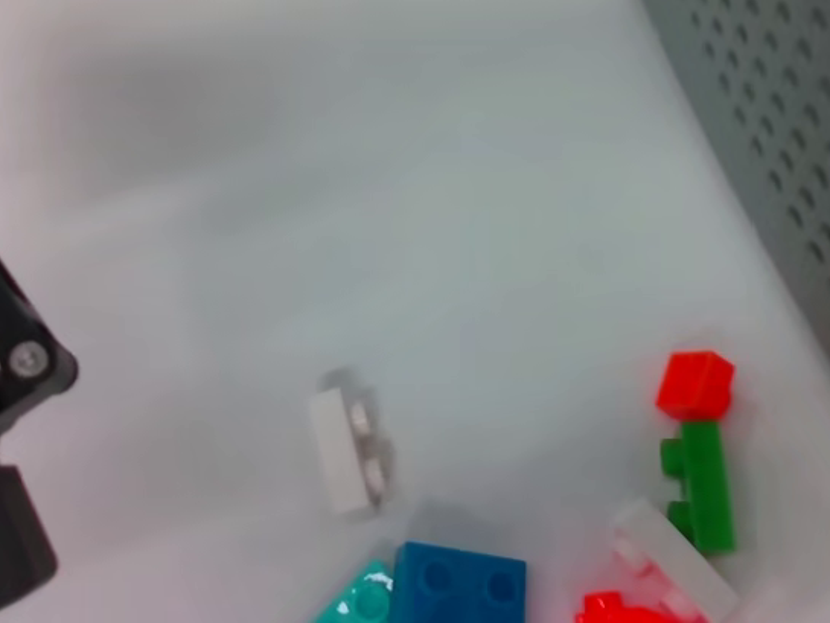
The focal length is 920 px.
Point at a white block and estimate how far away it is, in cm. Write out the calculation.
Position in the image: (340, 456)
Endpoints: (323, 391), (354, 511)
Span in the image = √((354 − 323)² + (511 − 391)²) = 124 px
True span ≈ 3.3 cm
Distance = focal length × true span / span in the image = 920 × 3.3 / 124 = 24.5 cm
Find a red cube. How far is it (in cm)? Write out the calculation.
Position in the image: (695, 390)
Endpoints: (661, 386), (730, 386)
Span in the image = 730 − 661 = 69 px
True span ≈ 1.7 cm
Distance = focal length × true span / span in the image = 920 × 1.7 / 69 = 22.7 cm
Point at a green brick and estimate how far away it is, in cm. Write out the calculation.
Position in the image: (692, 456)
Endpoints: (686, 422), (705, 553)
Span in the image = √((705 − 686)² + (553 − 422)²) = 132 px
True span ≈ 3.1 cm
Distance = focal length × true span / span in the image = 920 × 3.1 / 132 = 21.6 cm
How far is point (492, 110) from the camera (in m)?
0.288
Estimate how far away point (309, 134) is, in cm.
28.8
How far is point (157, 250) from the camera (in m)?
0.275
